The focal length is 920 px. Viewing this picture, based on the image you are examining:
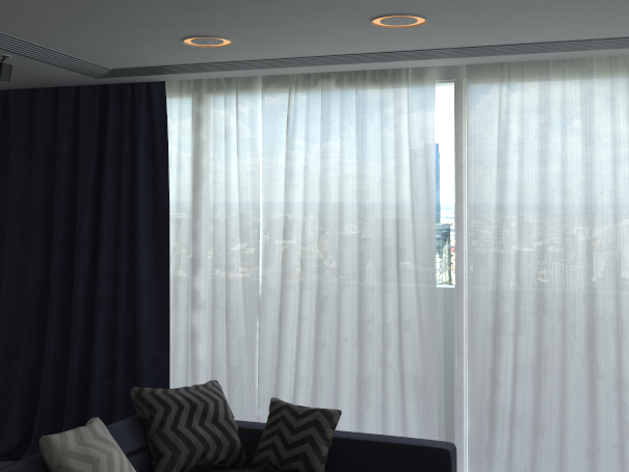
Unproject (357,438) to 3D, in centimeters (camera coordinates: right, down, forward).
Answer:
(22, 106, 495)

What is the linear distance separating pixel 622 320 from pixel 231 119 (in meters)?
2.58

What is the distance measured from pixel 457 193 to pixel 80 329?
2622 millimetres

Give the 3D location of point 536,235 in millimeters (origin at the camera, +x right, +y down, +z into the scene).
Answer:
(1231, -9, 5228)

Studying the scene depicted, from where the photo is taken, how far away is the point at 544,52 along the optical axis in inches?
193

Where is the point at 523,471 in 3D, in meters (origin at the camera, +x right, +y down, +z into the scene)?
(1.15, 1.29, 5.30)

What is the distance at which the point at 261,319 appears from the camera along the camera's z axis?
5.79 metres

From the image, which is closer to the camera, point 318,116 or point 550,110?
point 550,110

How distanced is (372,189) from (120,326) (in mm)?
1893

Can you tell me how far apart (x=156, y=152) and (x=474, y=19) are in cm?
254

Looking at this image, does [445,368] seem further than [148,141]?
No

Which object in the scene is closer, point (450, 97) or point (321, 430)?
point (321, 430)

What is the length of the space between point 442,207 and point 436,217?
72mm

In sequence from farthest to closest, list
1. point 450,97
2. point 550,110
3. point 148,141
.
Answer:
point 148,141 > point 450,97 > point 550,110

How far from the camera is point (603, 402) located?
5.15 metres

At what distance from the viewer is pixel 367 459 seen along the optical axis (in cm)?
492

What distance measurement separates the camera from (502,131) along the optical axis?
17.2 feet

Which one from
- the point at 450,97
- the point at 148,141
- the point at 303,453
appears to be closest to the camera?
the point at 303,453

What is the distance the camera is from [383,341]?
18.2 ft

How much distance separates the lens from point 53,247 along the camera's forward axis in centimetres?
613

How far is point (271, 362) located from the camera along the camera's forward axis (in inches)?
229

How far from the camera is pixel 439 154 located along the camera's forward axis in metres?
5.56

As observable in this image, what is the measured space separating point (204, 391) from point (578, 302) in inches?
83.1
